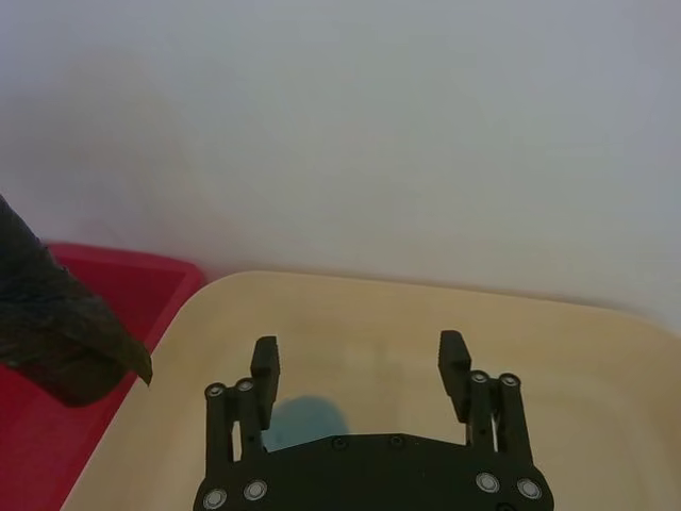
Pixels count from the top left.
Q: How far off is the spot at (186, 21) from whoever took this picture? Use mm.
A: It's 223 millimeters away.
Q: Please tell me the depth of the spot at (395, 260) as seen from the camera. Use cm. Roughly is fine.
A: Around 31 centimeters.
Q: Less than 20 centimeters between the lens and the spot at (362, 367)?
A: No
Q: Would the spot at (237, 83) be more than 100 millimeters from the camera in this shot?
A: Yes
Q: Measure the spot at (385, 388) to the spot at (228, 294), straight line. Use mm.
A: Straight line: 145 millimeters.
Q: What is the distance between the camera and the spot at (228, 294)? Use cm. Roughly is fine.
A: Roughly 32 centimeters from the viewpoint.
